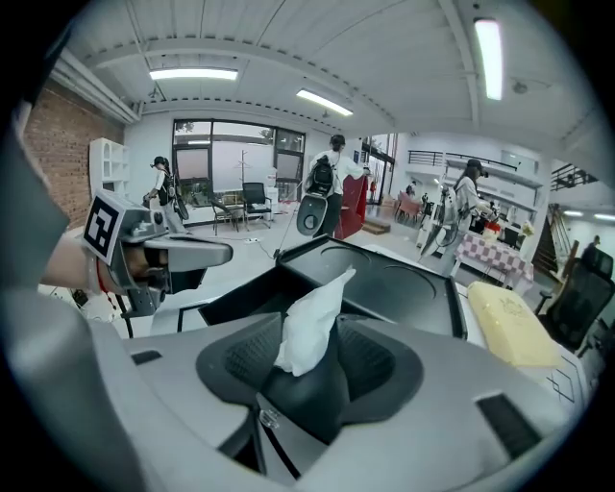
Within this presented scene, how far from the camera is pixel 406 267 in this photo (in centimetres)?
20.5

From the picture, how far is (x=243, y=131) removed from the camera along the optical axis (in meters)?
3.048

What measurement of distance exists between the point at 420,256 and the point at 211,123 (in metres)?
5.512

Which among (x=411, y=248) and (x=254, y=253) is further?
(x=411, y=248)

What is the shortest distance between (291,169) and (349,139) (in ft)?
7.616

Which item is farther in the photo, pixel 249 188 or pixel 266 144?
pixel 266 144

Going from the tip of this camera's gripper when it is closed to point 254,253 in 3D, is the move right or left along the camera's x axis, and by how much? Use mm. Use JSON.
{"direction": "left", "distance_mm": 838}

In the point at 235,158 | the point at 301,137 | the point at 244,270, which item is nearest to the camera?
the point at 244,270

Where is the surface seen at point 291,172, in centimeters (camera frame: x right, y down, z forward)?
(-47.7, -216.0, 419.7)

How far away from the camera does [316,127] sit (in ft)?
11.741

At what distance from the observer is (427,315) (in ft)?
0.385

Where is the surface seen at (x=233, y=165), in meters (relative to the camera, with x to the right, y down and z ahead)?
(-1.919, -1.991, 3.263)

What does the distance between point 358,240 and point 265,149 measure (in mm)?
3433

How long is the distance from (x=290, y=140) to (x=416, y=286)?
475.0cm

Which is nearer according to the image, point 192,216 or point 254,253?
point 254,253

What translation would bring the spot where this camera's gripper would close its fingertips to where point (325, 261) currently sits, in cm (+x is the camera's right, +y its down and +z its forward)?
(3.4, -2.4, 11.0)

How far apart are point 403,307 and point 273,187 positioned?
3.856 metres

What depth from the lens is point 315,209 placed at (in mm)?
1530

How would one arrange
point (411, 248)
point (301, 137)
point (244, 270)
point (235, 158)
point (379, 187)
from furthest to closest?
point (379, 187) → point (301, 137) → point (235, 158) → point (411, 248) → point (244, 270)

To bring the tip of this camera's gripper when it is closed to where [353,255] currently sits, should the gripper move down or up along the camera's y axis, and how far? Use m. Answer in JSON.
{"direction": "up", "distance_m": 0.031}

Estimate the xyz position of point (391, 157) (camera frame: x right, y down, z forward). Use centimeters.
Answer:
(346.6, -351.3, 495.9)

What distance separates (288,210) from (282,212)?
0.168 m

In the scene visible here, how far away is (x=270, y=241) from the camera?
2625 millimetres

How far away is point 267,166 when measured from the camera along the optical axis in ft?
12.310

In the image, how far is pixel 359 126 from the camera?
3241 millimetres

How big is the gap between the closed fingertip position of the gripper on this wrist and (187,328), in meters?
0.176

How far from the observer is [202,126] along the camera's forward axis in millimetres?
2489
